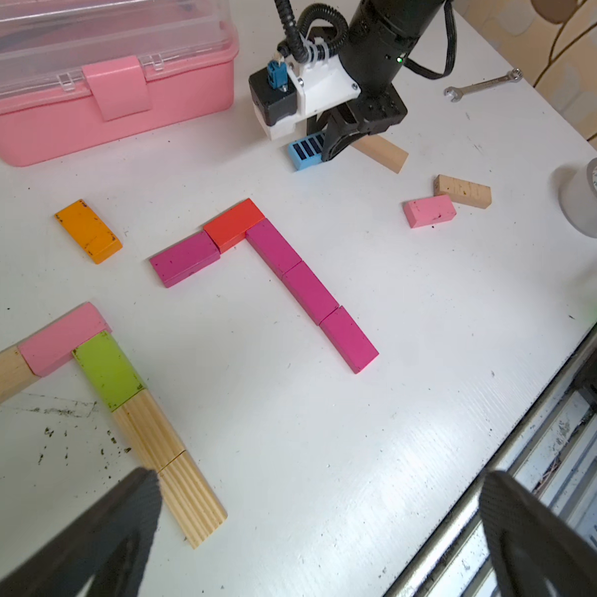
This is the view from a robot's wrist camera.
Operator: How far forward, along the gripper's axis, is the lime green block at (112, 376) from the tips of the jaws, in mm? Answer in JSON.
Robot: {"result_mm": 155}
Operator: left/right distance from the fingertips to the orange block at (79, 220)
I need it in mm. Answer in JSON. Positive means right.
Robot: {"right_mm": -228}
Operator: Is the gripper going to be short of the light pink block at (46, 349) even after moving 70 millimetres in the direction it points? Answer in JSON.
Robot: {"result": true}
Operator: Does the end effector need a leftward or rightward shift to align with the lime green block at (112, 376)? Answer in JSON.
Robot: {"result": "left"}
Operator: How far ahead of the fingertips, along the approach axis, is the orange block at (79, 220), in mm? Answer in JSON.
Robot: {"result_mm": 248}
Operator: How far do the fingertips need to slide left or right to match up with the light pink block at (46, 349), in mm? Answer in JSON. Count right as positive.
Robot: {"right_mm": -226}
